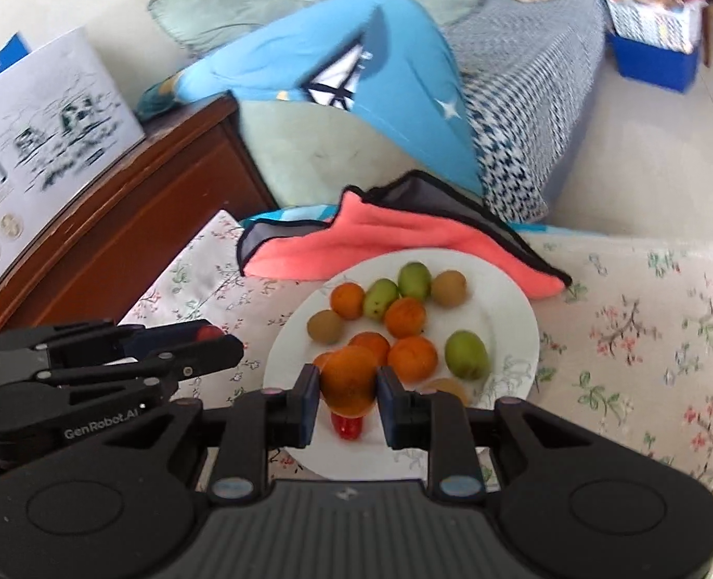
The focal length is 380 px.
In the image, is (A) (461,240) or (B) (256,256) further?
(B) (256,256)

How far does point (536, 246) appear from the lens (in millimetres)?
311

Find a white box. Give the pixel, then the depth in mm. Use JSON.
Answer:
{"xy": [29, 141], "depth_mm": 304}

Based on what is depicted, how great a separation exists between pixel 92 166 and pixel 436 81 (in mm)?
411

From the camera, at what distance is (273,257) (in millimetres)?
390

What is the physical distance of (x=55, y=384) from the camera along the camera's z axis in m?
0.131

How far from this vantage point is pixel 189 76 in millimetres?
477

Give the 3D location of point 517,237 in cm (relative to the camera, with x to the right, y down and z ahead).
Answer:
(13.9, -4.4, 31.1)

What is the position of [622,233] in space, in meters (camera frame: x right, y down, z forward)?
(0.580, -0.119, 0.691)

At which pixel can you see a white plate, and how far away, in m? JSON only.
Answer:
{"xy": [507, 298], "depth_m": 0.267}

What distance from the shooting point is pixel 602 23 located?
100.6 cm

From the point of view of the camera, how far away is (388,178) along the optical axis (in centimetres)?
40.4

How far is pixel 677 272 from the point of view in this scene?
0.230 meters

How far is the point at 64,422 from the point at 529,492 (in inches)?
5.66

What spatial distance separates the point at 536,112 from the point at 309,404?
61.3 centimetres

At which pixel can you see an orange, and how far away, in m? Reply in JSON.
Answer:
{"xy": [348, 381], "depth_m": 0.136}

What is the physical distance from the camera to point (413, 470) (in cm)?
20.3

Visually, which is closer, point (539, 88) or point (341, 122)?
point (341, 122)

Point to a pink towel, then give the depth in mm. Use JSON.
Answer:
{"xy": [403, 240], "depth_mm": 345}

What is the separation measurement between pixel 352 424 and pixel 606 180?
0.949 meters

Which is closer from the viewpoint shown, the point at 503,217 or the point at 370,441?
the point at 370,441
